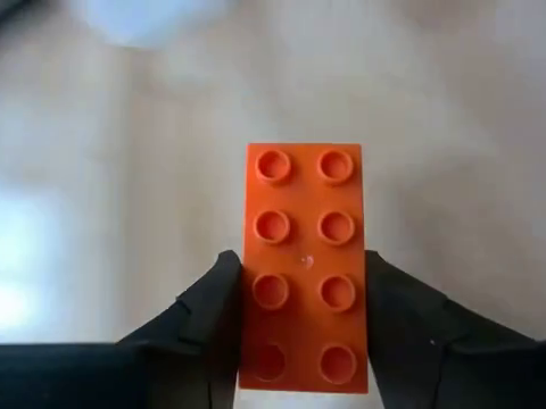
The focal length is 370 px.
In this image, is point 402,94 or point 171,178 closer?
point 402,94

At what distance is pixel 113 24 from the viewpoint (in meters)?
0.31

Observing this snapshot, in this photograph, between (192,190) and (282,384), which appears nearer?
(282,384)

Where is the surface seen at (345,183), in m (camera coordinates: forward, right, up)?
(0.094, 0.018, 0.005)

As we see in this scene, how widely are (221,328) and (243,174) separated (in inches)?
5.81

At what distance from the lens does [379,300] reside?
0.08 meters

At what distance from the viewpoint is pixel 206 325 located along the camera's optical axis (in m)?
0.06

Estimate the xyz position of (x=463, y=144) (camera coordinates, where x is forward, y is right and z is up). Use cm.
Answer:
(16.7, 8.5, 2.7)

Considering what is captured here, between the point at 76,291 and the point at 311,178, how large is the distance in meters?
0.20

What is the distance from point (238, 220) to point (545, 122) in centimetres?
14.6

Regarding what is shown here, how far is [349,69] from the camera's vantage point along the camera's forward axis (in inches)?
8.32

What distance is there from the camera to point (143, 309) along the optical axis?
199 millimetres

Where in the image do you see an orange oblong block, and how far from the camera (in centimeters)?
(306,245), 9.1 centimeters

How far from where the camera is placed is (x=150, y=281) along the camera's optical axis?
20.5 centimetres

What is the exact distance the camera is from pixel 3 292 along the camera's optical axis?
9.95 inches

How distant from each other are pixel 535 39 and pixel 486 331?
0.566ft

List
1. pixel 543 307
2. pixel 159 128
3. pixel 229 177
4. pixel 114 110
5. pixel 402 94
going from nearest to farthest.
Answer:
pixel 543 307
pixel 402 94
pixel 229 177
pixel 159 128
pixel 114 110

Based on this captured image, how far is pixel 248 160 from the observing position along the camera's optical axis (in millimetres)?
98
